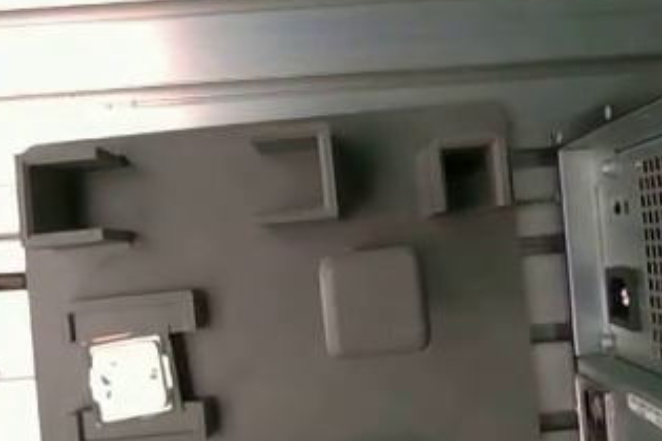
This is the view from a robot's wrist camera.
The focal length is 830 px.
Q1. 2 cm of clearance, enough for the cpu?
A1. no

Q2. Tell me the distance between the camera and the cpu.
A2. Depth: 35.1 cm.

